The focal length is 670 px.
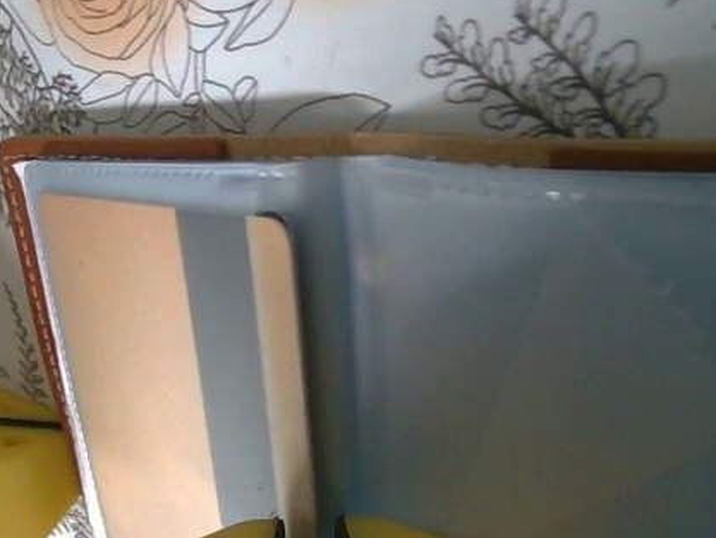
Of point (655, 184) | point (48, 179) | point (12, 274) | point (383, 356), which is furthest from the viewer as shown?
point (12, 274)

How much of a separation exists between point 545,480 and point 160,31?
0.078 metres

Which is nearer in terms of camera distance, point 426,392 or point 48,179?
point 426,392

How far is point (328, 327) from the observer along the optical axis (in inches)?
3.42

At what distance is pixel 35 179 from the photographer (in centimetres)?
11.3

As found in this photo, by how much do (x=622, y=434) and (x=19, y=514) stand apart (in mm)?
116

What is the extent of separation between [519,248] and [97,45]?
7.4cm

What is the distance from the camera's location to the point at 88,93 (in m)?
0.108

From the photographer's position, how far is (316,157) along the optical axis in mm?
84

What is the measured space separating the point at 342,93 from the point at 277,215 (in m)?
0.017

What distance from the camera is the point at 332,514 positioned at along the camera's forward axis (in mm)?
94

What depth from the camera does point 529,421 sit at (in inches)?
2.90

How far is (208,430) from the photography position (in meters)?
0.104

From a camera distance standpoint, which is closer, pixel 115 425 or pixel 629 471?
pixel 629 471

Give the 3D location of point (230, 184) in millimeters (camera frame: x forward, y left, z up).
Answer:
(89, 17, 11)

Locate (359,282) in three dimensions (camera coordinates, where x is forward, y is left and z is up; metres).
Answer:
(0.084, 0.000, -0.002)

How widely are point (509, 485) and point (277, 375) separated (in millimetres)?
33

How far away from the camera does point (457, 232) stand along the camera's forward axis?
0.245ft

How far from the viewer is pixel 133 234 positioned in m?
0.103

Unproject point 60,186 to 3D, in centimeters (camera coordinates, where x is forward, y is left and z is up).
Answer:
(11.0, 5.0, 1.4)

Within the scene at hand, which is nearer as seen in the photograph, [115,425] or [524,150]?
[524,150]

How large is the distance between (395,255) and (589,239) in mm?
22

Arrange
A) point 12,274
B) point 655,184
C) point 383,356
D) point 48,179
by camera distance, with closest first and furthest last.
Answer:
1. point 655,184
2. point 383,356
3. point 48,179
4. point 12,274
